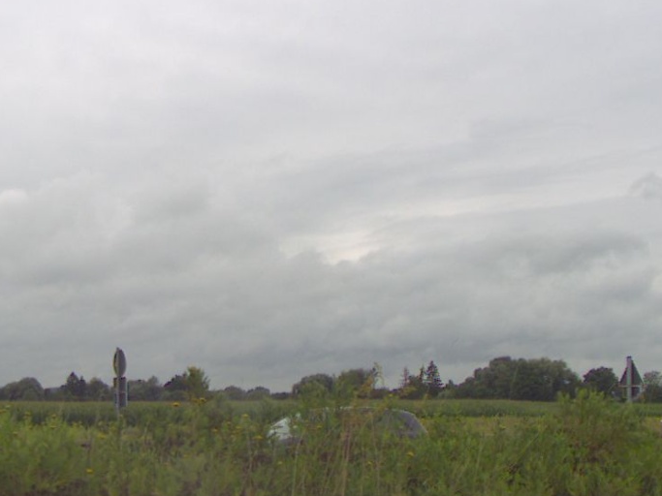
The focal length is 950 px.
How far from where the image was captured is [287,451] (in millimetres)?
5348

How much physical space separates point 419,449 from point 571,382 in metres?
1.35

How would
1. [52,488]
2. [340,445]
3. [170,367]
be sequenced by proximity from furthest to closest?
1. [340,445]
2. [170,367]
3. [52,488]

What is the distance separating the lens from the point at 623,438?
662 centimetres

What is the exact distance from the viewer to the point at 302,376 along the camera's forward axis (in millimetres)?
5941

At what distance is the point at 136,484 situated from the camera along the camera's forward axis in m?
4.13

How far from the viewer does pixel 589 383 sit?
21.9 feet

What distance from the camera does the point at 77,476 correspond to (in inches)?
175

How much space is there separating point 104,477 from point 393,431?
2200 millimetres

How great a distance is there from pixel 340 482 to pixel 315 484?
0.17 metres

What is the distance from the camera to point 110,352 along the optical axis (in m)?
26.1

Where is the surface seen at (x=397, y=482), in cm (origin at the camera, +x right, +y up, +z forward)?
(36, -121, 518)

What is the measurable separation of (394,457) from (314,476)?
0.57 m

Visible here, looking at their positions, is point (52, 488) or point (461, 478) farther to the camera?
point (461, 478)

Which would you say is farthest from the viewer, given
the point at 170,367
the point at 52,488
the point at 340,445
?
the point at 340,445

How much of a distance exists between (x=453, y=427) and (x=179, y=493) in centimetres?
258

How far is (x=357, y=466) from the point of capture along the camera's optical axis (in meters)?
5.46

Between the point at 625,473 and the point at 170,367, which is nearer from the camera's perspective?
the point at 170,367

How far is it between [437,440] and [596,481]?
0.95 metres

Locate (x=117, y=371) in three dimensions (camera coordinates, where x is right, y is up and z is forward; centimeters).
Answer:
(-594, -325, 2612)

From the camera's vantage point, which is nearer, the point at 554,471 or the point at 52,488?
the point at 52,488

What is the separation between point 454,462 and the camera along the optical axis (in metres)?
5.56

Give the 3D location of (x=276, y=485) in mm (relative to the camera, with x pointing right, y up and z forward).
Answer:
(-275, -1183, 4923)
